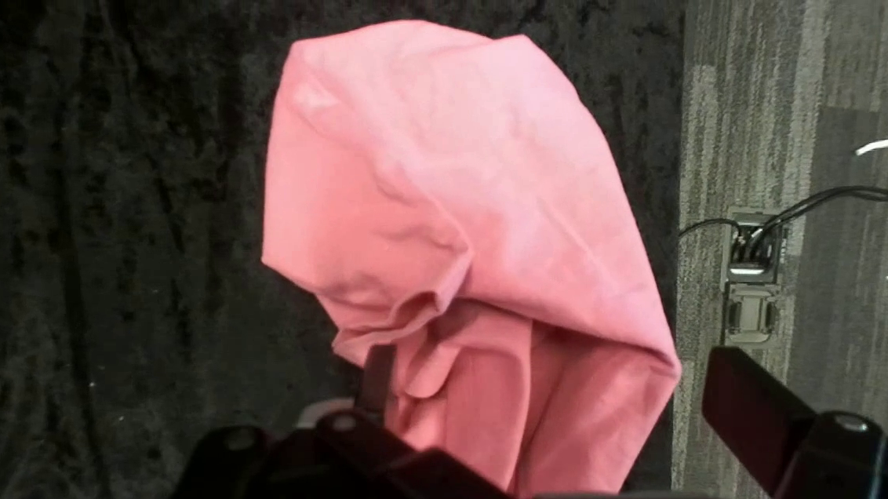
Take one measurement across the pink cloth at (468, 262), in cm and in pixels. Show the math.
Real size ≈ 13.1 cm
Opposite edges: (324, 308), (631, 212)
Apparent size = √((631 − 324)² + (308 − 212)²) = 322 px
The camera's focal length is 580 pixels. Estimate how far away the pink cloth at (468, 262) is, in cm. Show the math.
Distance = focal length × real size ÷ apparent size = 580 × 13.1 ÷ 322 = 23.6 cm
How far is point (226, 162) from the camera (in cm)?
24.5
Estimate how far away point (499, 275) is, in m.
0.209
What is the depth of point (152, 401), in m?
0.253
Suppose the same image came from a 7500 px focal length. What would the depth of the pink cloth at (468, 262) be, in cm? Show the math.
Distance = focal length × real size ÷ apparent size = 7500 × 13.1 ÷ 322 = 305.1 cm
